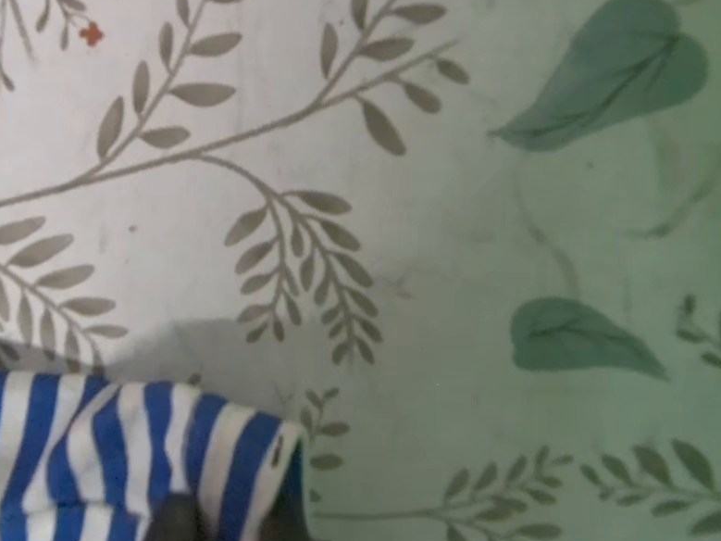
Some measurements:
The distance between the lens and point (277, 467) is 0.097 m.
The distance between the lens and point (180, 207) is 0.105 m.
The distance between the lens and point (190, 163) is 0.104 m.
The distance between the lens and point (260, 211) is 0.106 m.
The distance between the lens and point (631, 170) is 0.108 m.
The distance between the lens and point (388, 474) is 0.113 m.
